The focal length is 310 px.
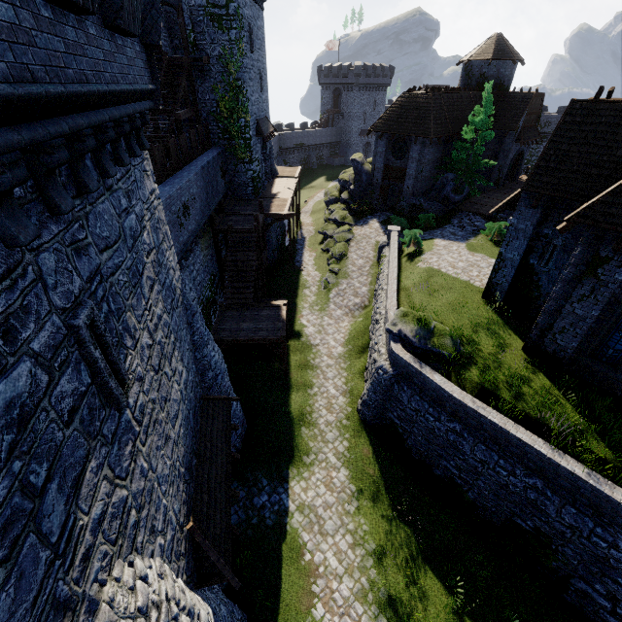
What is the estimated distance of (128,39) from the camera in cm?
648

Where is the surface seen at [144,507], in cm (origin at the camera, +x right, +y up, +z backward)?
(-306, -361, -571)

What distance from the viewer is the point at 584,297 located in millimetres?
11234

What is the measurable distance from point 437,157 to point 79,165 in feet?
107

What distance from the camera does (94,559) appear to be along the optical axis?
4.04 metres

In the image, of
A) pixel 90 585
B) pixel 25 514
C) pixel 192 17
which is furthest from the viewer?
pixel 192 17

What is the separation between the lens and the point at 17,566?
287 cm

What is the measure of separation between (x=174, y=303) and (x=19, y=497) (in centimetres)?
701

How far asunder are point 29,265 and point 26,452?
199 cm

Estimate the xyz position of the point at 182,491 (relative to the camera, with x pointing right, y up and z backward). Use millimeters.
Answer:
(-3355, -4696, -8102)

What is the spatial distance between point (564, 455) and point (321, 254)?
944 inches

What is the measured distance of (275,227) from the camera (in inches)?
1250

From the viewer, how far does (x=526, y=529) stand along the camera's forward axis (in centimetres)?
1076

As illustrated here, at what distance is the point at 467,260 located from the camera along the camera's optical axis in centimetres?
2098

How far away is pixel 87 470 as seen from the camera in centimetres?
412

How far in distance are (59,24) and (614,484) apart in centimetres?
1586

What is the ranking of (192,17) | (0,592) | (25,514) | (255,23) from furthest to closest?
(255,23) → (192,17) → (25,514) → (0,592)

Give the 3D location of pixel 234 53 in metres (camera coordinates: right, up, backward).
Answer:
(-5.19, 17.50, -21.17)

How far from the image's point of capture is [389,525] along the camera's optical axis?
12.6m

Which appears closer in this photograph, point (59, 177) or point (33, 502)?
point (33, 502)

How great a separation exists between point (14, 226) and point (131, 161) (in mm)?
5028

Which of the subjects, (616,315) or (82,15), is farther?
(616,315)
